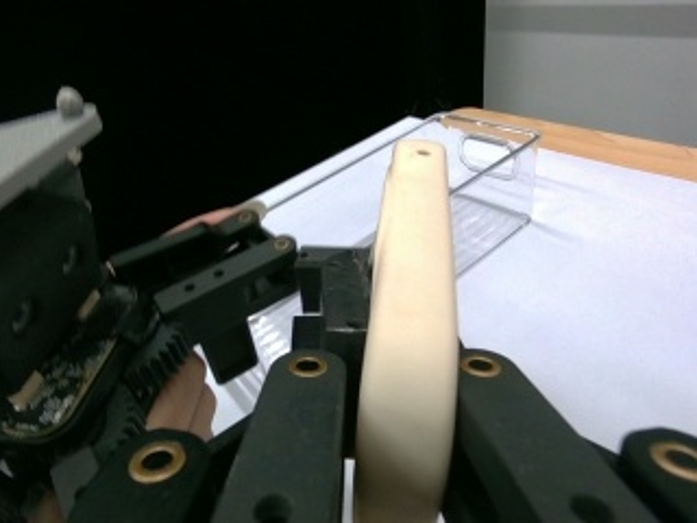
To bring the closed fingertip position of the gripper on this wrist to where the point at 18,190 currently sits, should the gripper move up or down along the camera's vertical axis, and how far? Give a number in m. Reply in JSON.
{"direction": "up", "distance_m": 0.021}

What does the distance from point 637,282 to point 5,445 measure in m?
0.342

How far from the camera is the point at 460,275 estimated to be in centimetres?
35.1

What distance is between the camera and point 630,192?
1.291 feet

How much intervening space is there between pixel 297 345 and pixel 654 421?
19.9 centimetres

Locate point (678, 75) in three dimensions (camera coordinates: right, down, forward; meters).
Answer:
(0.853, -0.483, 1.265)

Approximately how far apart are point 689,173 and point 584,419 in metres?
0.307

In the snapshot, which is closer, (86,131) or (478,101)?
(86,131)

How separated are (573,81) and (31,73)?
1.438 metres

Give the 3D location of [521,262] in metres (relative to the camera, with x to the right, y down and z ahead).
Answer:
(0.125, 0.001, 0.351)

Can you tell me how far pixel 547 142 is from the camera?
0.517m

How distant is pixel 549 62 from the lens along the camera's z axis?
150.6 centimetres

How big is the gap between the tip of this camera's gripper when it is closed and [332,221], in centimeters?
33.3

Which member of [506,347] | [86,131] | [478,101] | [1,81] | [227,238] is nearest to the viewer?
[86,131]

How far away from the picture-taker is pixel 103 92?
0.832 m

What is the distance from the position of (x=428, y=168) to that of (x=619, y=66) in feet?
5.038

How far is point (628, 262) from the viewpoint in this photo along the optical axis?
0.331 m

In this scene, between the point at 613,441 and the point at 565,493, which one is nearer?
the point at 565,493

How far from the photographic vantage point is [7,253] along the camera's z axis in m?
0.101

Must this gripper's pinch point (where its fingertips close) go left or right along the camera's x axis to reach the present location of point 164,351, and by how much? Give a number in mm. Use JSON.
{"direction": "left", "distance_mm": 55}

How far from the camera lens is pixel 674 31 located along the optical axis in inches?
48.19

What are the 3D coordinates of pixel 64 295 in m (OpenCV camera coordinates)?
(-0.073, 0.009, 0.117)

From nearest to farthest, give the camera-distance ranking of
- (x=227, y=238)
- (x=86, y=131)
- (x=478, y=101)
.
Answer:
(x=86, y=131)
(x=227, y=238)
(x=478, y=101)

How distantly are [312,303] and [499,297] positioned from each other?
0.207m

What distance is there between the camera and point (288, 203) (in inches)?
19.11

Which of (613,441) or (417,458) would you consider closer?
(417,458)

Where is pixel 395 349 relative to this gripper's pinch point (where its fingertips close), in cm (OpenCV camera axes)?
(0.4, 0.6, -4.4)
